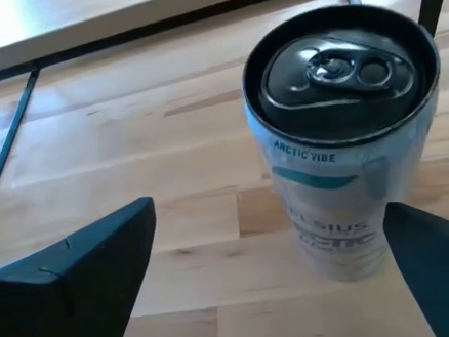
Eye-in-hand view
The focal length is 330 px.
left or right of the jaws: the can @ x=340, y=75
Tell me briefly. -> Hmm, right.
